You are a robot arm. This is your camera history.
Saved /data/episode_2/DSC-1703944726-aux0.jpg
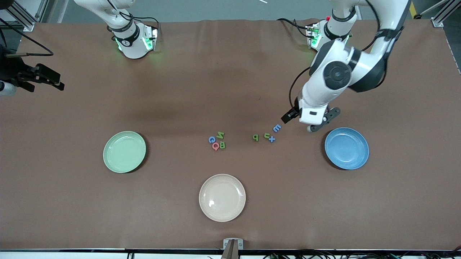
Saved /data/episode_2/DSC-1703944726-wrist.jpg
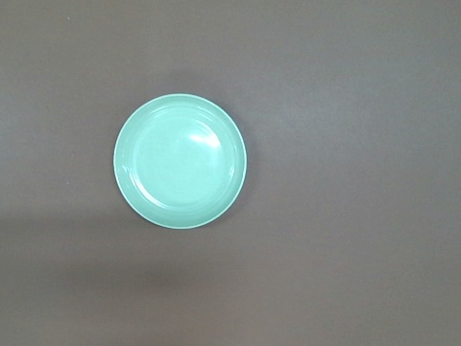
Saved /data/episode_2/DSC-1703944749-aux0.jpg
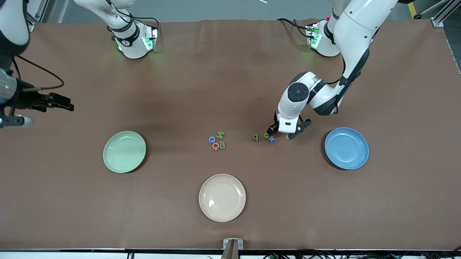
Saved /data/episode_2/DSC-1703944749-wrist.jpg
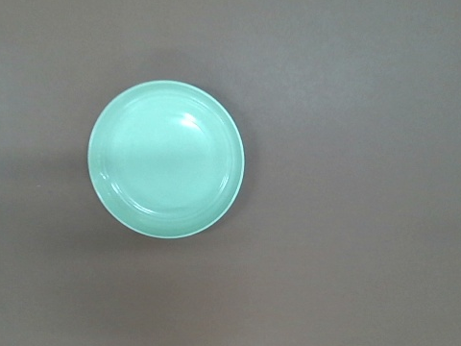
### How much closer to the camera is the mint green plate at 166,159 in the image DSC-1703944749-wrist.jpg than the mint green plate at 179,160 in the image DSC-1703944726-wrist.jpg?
83 millimeters

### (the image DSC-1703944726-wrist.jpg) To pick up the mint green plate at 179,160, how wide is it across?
199 millimeters

